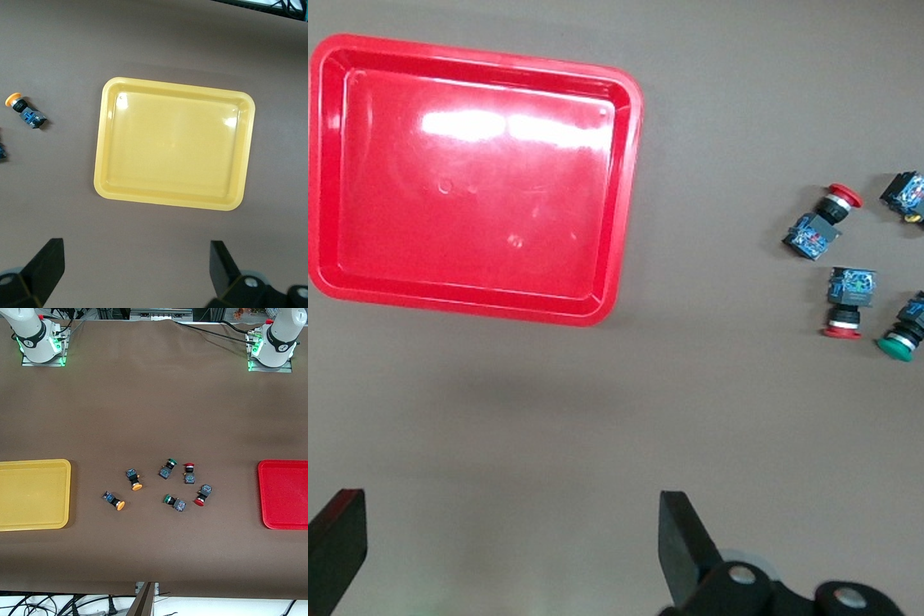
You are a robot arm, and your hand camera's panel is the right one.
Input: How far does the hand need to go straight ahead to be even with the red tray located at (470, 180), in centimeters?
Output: 38.6
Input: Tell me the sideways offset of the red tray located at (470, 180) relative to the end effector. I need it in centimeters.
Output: 7.1 to the left
